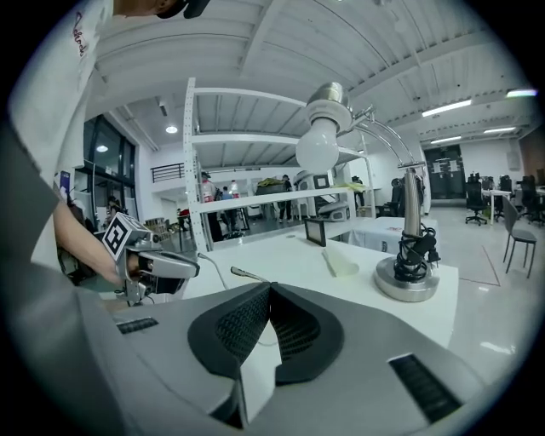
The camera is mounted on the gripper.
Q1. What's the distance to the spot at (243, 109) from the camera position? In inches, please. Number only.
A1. 36.2

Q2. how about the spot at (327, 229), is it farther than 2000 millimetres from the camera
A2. no

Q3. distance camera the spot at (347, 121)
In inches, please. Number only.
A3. 4.5

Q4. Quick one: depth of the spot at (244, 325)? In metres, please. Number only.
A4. 0.068

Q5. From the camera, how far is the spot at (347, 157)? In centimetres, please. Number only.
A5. 132.9

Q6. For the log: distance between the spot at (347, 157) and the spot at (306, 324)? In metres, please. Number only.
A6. 1.729

